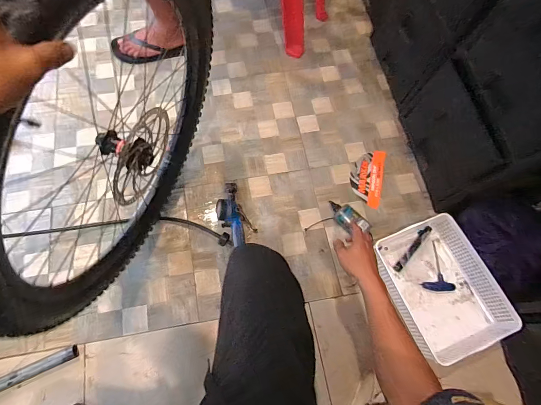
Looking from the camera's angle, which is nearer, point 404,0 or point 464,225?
point 464,225

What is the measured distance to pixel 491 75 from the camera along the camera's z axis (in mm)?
750

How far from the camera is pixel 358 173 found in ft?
3.408

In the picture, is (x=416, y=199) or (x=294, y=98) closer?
(x=416, y=199)

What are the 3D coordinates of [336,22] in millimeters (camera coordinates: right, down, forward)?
(258, -708, 1261)

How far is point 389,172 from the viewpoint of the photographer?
105.0 centimetres

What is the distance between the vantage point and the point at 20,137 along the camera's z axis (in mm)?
962

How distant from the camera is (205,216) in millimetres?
942

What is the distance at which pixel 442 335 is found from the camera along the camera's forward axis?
0.862 meters

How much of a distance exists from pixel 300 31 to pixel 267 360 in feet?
3.465

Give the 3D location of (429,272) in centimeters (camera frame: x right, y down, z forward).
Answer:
(44.6, 19.6, 92.0)

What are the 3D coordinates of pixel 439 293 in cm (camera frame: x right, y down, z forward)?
(46.2, 24.9, 89.7)

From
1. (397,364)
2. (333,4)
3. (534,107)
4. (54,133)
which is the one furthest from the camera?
(333,4)

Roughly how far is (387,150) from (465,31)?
378 mm

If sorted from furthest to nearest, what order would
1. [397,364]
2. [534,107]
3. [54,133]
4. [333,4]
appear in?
1. [333,4]
2. [54,133]
3. [534,107]
4. [397,364]

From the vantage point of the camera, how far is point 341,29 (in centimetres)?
125.2

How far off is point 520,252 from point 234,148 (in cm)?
81.7

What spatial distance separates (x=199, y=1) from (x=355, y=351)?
88.4 cm

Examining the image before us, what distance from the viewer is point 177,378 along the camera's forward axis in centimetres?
79.3

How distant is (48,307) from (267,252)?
397 mm

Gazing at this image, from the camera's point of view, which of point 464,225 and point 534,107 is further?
point 464,225

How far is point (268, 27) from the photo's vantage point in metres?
1.235

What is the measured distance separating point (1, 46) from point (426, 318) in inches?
39.24
